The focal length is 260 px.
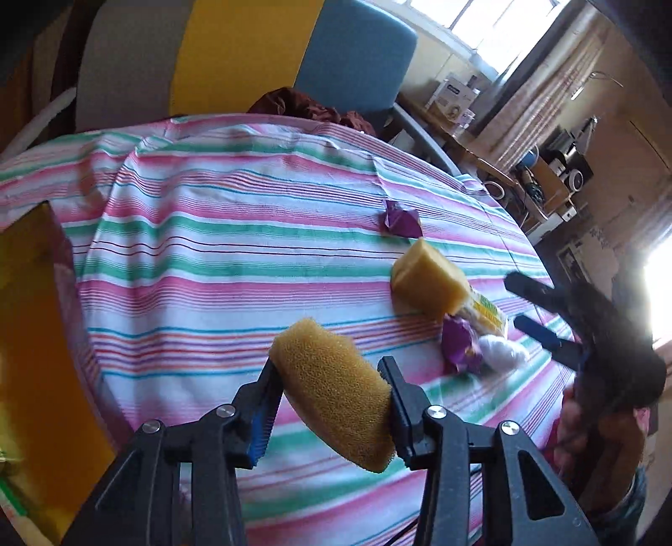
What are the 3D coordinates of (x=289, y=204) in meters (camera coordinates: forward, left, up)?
(0.262, 0.044, 0.095)

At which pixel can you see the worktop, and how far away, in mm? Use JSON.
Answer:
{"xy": [235, 252], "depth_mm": 207}

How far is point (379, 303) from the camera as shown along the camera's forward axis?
0.803ft

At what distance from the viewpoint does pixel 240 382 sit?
0.520 feet

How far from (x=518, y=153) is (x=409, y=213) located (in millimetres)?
1579

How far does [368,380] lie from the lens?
0.090 m

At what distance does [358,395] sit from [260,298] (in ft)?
0.431

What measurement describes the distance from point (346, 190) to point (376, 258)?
0.107 meters

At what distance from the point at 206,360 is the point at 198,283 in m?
0.060

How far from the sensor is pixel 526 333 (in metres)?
0.214

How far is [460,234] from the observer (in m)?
0.394

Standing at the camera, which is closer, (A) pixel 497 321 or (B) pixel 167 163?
(B) pixel 167 163

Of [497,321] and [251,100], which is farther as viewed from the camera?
[251,100]

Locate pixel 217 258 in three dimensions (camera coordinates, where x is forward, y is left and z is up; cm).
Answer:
(19.8, 9.3, 2.9)

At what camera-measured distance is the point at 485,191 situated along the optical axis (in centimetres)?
61.8

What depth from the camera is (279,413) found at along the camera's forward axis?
6.26 inches

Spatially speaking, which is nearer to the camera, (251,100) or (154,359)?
(154,359)

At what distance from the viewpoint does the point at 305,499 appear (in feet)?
0.429
